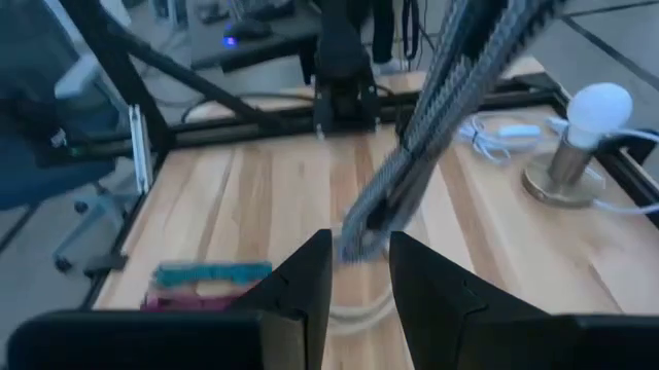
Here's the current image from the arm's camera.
Input: Point (x=3, y=176) from point (x=22, y=157), distance, in inches? Format: JSON
Output: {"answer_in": 4.1}
Input: Any idea how far point (x=508, y=89) is from point (x=321, y=266), in inches? Format: JSON
Output: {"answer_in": 25.9}
Input: Which has the lower depth value, point (x=3, y=176) or point (x=321, y=266)? Format: JSON
Output: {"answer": "point (x=321, y=266)"}
Input: Report the depth value at point (x=353, y=334). [inches] Format: JSON
Output: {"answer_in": 14.3}
Input: How far away does point (x=508, y=89) sit from the point where this was shot, in inches? Format: JSON
Output: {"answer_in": 24.0}
Input: What's the depth to point (x=22, y=157), in inches? Format: JSON
Output: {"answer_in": 48.2}
Input: closer one? point (x=406, y=355) / point (x=640, y=154)
Format: JSON
Output: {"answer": "point (x=406, y=355)"}
